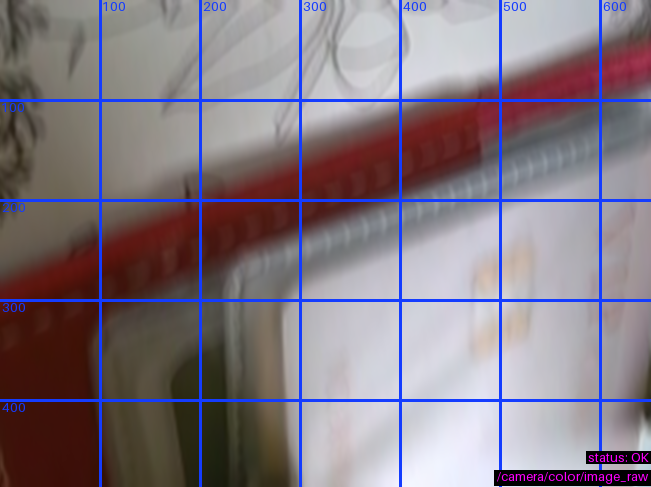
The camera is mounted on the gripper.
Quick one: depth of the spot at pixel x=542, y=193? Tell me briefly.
Depth: 10.0 cm.
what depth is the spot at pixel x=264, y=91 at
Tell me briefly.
Roughly 8.3 cm from the viewpoint.
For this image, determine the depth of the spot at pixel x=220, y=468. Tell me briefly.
About 9.2 cm.
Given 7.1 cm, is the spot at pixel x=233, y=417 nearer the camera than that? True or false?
false
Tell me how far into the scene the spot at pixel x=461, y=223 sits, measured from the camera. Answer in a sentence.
That's 9.4 cm.
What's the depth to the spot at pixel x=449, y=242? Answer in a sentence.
It's roughly 9.4 cm from the lens.
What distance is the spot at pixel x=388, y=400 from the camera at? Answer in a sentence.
It's roughly 9.8 cm from the lens.
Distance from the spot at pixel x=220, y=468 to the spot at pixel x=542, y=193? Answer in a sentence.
It's about 4.3 cm.
